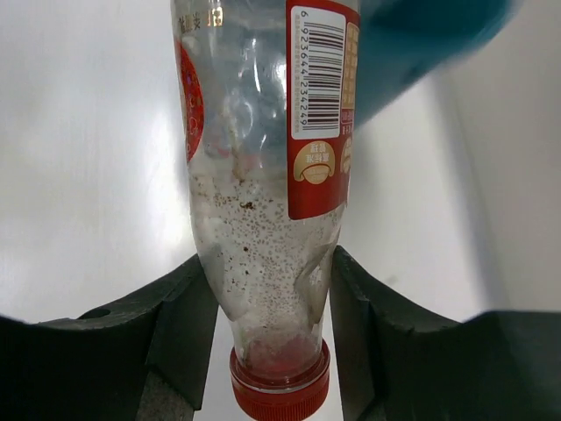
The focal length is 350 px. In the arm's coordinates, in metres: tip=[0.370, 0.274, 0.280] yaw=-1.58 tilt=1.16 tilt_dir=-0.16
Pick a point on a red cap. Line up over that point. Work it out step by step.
Red cap: at (277, 405)
Spot straight below the gripper: (274, 252)
Error right in the image ~ -0.002 m
Error up in the image ~ -0.056 m
Image right, in the arm's axes = (cos(yaw), sin(yaw)) = (cos(-1.58), sin(-1.58)) = (-0.009, -1.000)
Image up, in the arm's axes = (-sin(yaw), cos(yaw)) = (1.000, -0.009)
Move = error right * image right + error up * image up = -0.002 * (-0.009, -1.000) + (-0.056) * (1.000, -0.009) = (-0.056, 0.003) m
Goal = tip + move = (0.370, 0.274) + (-0.056, 0.003) = (0.314, 0.277) m
Distance to move = sqrt((-0.056)**2 + 0.003**2) = 0.056 m
Lined up before moving (within 0.02 m)? 0.056 >= 0.02, so no
